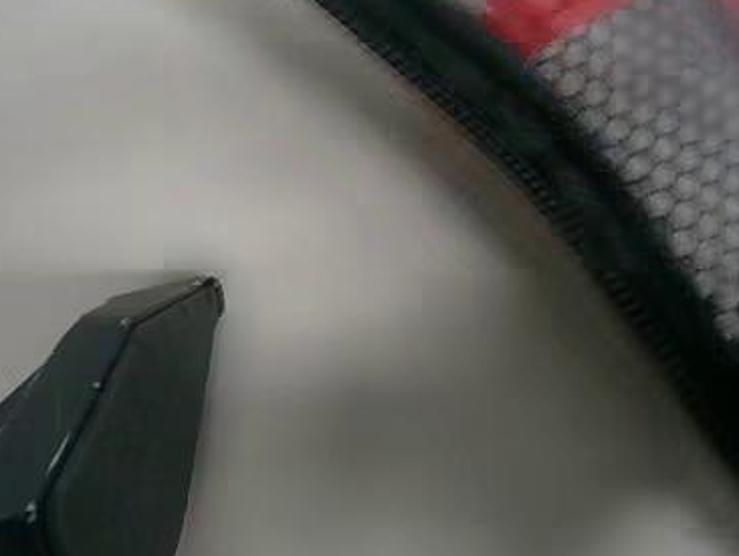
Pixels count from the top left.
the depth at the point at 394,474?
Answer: I'd say 10.0 cm.
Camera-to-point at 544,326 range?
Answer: About 10.6 cm.
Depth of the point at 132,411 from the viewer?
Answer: Somewhere near 7.4 cm.
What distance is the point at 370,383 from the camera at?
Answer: 10.3 cm.
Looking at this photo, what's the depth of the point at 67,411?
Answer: About 6.9 cm.
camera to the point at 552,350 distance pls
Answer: Approximately 10.6 cm.
